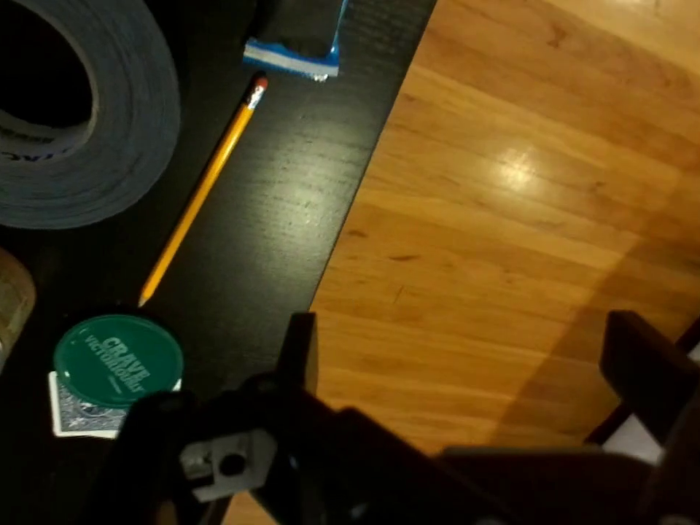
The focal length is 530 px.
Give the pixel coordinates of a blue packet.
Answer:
[292,58]

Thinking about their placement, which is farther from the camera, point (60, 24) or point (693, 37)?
point (693, 37)

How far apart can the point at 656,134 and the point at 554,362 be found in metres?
0.722

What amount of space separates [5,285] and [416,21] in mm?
285

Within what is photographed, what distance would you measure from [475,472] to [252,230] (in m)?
0.296

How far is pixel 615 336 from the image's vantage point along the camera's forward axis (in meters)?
0.151

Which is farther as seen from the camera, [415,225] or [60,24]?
[415,225]

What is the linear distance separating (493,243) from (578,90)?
0.396m

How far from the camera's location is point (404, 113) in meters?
1.103

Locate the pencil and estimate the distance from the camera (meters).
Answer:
[203, 194], 0.340 meters

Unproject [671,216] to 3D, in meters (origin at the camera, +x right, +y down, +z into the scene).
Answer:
(0.821, -0.116, 1.346)

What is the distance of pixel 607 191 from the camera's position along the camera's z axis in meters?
1.282

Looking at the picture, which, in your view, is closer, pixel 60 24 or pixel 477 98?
pixel 60 24

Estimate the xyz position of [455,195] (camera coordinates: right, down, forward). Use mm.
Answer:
(244, -156, 1233)

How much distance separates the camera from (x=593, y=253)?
1.385 m

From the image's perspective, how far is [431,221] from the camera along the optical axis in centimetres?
126.5

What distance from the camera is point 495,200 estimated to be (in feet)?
4.119

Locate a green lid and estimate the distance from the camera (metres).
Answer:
(118, 361), 0.394 metres

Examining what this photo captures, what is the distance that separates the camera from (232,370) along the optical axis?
433mm

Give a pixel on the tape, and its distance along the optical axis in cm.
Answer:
(134, 146), 27.1 cm

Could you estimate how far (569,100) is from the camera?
3.718 ft
